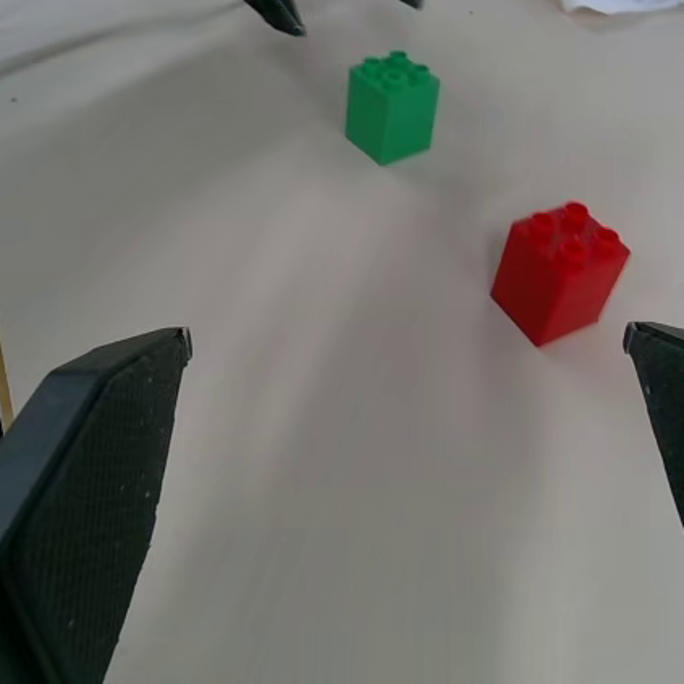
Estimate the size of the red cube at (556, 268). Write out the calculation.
True span: about 5.0 cm
Endpoints: (525, 333), (586, 208)
Span in pixels = sqrt((586 - 525)^2 + (333 - 208)^2) = 139 px
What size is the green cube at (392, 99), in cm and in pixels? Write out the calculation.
True span: about 5.2 cm
Endpoints: (388, 163), (396, 51)
Span in pixels = sqrt((396 - 388)^2 + (163 - 51)^2) = 112 px
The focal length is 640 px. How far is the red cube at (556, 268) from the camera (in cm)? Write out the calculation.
Distance from the camera = focal length * true span / span in pixels = 640 * 5.0 / 139 = 23.0 cm
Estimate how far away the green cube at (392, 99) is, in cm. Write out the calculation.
Distance from the camera = focal length * true span / span in pixels = 640 * 5.2 / 112 = 29.7 cm
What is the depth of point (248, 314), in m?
0.236
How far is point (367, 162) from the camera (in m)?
0.311
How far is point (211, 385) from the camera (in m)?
0.213
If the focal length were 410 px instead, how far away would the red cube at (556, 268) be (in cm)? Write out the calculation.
Distance from the camera = focal length * true span / span in pixels = 410 * 5.0 / 139 = 14.7 cm
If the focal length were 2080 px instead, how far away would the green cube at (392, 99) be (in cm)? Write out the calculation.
Distance from the camera = focal length * true span / span in pixels = 2080 * 5.2 / 112 = 96.6 cm
